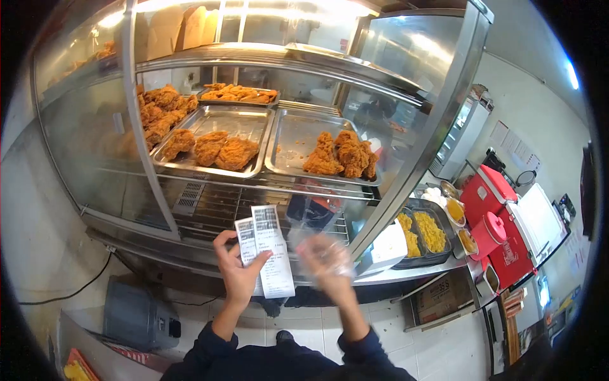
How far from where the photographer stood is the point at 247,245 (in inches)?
12.83

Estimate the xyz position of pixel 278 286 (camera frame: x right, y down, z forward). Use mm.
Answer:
(-34, 171, 326)

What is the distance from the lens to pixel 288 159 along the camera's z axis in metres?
0.441

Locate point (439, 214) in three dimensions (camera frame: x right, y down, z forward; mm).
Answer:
(817, 125, 899)

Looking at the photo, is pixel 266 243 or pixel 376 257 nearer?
pixel 266 243

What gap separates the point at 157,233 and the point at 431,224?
3.748ft

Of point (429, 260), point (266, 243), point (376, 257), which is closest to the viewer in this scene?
point (266, 243)

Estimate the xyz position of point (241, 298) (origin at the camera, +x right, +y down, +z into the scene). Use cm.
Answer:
(-9.2, 17.7, 28.2)

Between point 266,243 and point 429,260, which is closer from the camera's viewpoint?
point 266,243

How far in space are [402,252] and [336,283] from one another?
42.7cm

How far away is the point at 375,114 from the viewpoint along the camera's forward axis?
1.272 metres

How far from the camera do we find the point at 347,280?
0.294 metres

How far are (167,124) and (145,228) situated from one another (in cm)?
28.9

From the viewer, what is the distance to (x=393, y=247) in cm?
58.1

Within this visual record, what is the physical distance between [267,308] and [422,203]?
109.1 centimetres

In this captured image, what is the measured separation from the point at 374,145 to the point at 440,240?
0.593 metres

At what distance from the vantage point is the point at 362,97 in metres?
1.751

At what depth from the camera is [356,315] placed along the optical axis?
0.291 meters

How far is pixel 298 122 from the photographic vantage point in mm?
583

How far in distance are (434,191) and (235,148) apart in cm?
126.0

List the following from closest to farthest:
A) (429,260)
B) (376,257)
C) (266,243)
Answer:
(266,243) → (376,257) → (429,260)

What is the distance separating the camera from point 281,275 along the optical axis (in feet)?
1.089
